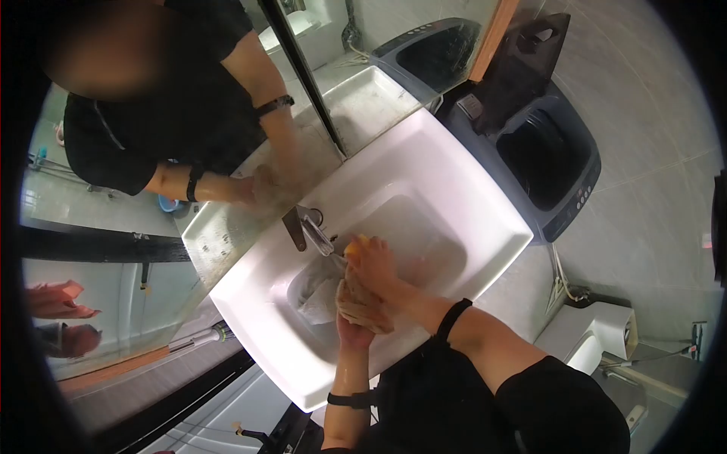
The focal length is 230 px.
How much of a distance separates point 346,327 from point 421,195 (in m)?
0.356

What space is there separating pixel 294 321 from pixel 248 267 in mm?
193

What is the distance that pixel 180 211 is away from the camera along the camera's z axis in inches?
53.95

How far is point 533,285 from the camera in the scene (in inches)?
48.93

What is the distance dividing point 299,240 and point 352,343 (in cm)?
23.4

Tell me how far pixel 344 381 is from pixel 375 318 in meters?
0.151

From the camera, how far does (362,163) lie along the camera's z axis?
22.46 inches

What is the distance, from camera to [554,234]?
51.8 cm

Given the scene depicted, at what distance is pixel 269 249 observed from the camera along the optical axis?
552 millimetres

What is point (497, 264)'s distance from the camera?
1.730 feet

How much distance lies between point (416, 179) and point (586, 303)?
1572mm

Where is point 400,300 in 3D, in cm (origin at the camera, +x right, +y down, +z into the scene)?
(5.0, 14.9, 45.9)

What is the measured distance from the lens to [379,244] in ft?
1.699

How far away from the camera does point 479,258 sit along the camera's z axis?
0.537 m

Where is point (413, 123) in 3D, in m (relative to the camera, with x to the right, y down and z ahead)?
(0.097, -0.273, 0.557)

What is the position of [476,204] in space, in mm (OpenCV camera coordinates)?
(249, -59, 538)

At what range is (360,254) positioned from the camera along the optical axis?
0.499m
